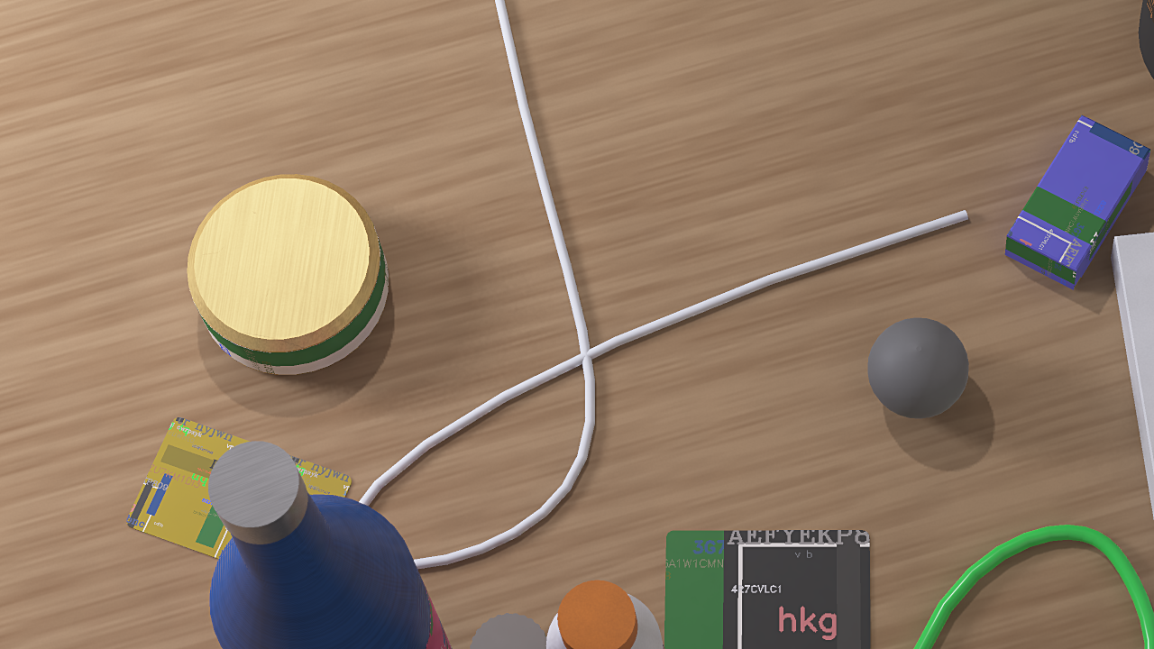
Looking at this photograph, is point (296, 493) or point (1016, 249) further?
point (1016, 249)

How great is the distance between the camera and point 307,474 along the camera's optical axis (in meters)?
1.308

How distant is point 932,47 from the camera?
4.474 feet

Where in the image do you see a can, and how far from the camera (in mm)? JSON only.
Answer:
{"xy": [288, 274], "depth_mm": 1309}

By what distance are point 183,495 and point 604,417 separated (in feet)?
0.609

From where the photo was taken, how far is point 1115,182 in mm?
1305

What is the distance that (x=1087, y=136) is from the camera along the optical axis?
1315 millimetres

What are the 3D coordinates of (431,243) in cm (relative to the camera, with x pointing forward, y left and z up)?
(134.7, 6.5, 3.6)

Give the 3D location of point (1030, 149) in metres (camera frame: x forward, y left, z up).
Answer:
(1.339, -0.201, 0.078)

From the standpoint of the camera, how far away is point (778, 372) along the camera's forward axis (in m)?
1.308

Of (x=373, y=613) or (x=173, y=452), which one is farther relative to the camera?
(x=173, y=452)

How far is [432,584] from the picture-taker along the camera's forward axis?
128.4 centimetres

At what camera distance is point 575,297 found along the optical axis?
1.326m

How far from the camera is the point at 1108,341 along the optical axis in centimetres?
130.0

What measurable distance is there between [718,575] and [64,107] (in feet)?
1.245

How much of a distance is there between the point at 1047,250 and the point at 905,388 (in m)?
0.093

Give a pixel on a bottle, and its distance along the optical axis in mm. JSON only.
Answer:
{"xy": [309, 565], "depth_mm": 1026}

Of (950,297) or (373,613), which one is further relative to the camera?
(950,297)
